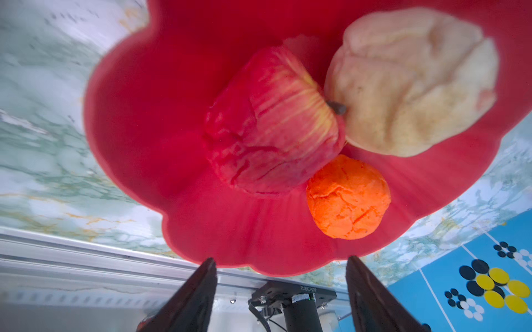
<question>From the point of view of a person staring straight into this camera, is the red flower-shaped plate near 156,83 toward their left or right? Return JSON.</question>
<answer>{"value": "right"}</answer>
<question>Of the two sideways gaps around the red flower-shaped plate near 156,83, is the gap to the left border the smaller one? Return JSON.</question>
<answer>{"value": "yes"}</answer>
